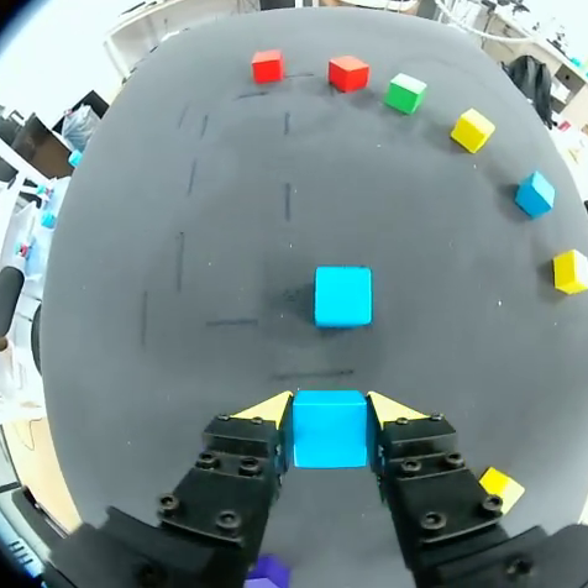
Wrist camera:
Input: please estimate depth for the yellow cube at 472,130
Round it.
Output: 18 centimetres
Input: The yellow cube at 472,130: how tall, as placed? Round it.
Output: 3 centimetres
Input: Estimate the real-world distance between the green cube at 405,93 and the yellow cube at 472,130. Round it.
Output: 7 centimetres
